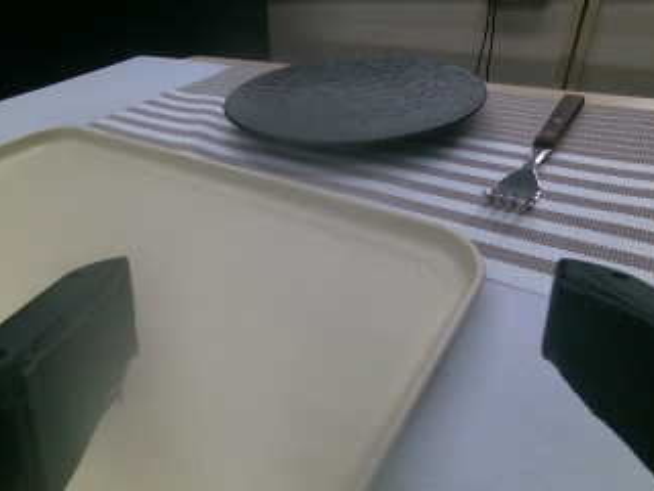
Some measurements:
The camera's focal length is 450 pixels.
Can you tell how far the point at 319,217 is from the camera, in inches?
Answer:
9.6 inches
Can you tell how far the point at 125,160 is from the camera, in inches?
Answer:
12.8 inches
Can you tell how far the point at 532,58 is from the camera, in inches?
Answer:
52.9 inches
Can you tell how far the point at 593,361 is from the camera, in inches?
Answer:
3.1 inches
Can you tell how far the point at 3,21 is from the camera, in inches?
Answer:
28.0 inches
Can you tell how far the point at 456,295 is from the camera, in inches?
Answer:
7.4 inches
